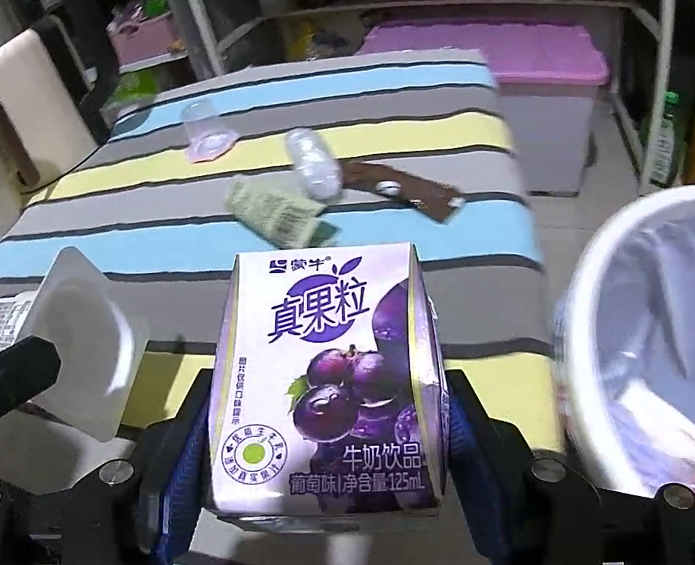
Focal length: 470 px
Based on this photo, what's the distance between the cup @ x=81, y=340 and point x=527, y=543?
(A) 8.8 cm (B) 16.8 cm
(B)
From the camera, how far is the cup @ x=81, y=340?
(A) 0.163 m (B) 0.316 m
(A)
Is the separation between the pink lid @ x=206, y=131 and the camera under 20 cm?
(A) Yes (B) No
(B)
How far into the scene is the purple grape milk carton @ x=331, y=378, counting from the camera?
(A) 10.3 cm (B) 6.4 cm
(A)
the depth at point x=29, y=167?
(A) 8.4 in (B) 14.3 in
(B)
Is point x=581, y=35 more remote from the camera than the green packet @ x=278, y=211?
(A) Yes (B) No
(A)
